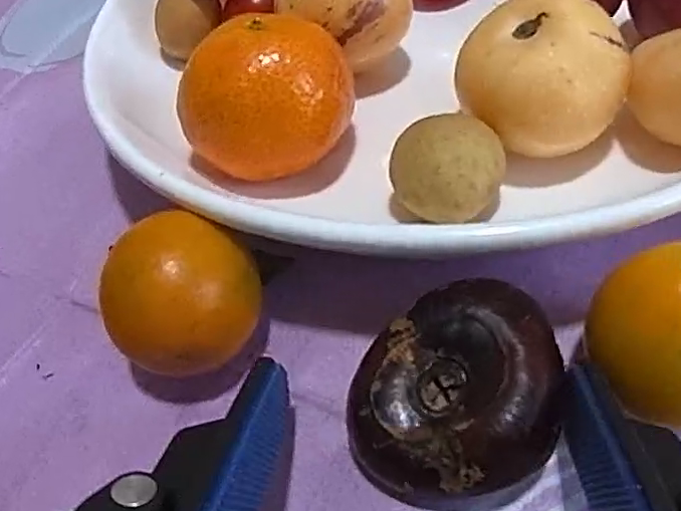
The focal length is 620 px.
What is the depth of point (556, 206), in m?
0.16
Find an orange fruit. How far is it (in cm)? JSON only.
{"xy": [267, 85], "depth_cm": 14.6}
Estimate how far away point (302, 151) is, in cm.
15.5
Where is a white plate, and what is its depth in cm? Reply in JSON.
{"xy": [630, 172], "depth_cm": 16.2}
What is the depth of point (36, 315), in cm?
15.7
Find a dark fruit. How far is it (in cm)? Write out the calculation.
Position in the image: (451, 394)
Edges: (348, 428), (561, 362)
Size in pixels = sqrt((561 - 348)**2 + (428 - 362)**2) = 223 px
Real size ~ 4.3 cm
Distance from the camera = focal length * real size / size in pixels = 620 * 4.3 / 223 = 12.0 cm
